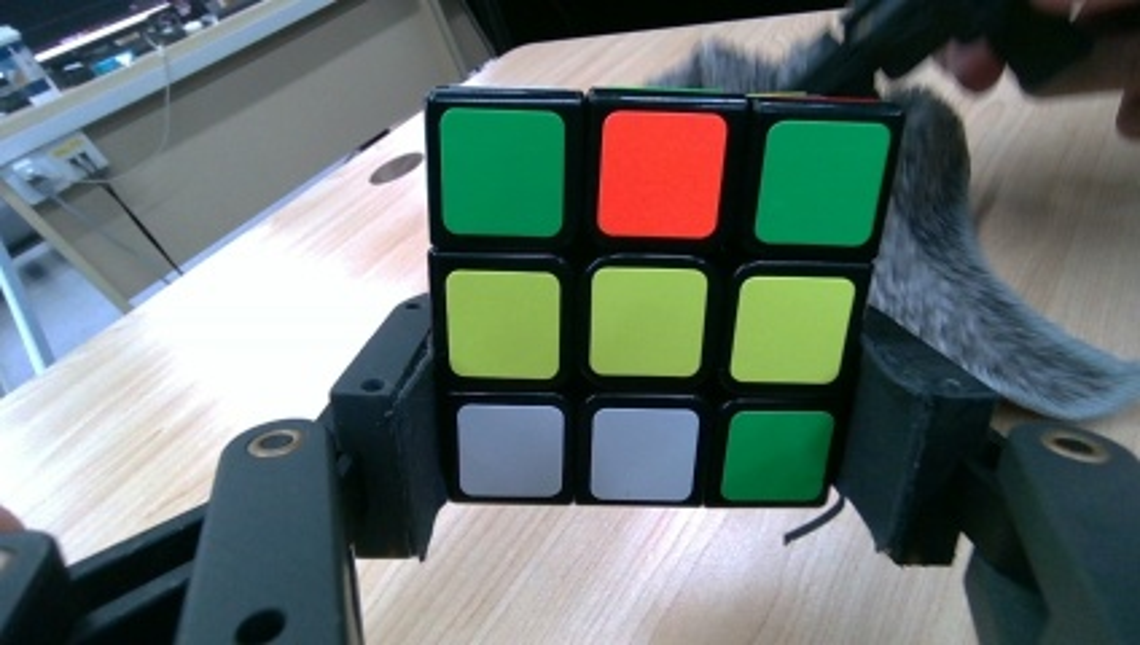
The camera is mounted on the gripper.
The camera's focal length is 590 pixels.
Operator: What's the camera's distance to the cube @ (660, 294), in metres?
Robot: 0.082m
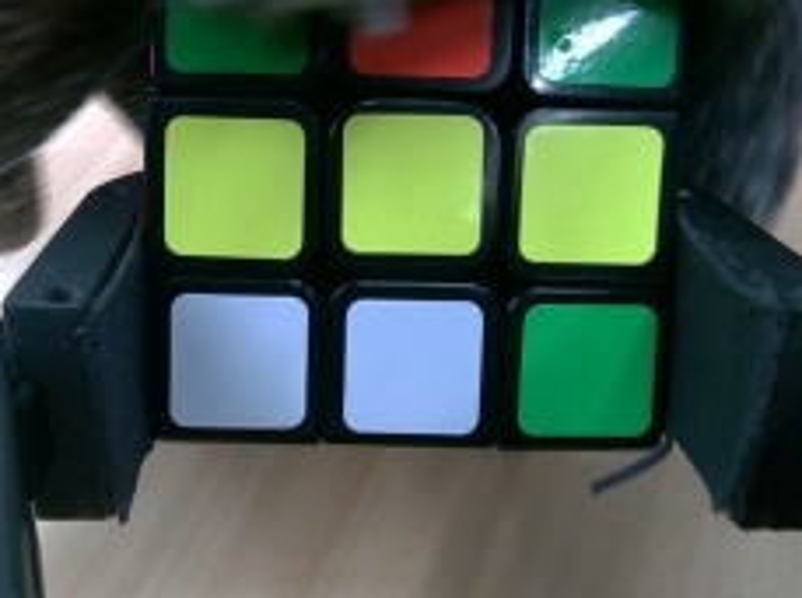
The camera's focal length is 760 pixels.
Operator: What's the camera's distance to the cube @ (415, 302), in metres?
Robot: 0.085m
